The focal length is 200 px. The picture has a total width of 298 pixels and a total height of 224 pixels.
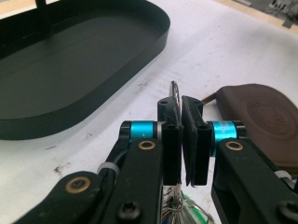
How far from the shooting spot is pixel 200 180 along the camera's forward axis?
8.8cm

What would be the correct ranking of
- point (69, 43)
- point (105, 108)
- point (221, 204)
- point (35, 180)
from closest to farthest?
point (221, 204) → point (35, 180) → point (105, 108) → point (69, 43)

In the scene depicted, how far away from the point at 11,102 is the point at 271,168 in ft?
0.747

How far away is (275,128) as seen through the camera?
0.192 meters

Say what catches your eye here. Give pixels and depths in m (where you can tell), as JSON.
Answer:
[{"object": "thin metal key ring", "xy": [174, 89]}, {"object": "black oval tray", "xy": [78, 119], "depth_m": 0.199}, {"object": "brown zip pouch", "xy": [270, 122], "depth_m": 0.196}]

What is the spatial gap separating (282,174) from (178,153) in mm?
39

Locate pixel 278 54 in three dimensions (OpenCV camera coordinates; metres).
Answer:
(0.232, -0.103, 0.348)

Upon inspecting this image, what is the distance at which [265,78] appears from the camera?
29.3 centimetres

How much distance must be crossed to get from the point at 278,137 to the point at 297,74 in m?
0.197

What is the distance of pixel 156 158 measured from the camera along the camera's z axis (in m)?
0.067

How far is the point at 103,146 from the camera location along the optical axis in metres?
0.189

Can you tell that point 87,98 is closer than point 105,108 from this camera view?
Yes

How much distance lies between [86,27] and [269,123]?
283mm

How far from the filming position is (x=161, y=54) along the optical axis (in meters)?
0.296

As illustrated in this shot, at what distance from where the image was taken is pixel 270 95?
0.225 m

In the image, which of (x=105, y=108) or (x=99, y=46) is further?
(x=99, y=46)

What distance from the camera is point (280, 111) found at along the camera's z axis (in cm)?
20.9

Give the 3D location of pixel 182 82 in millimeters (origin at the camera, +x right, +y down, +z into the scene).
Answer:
(43, -38, 262)
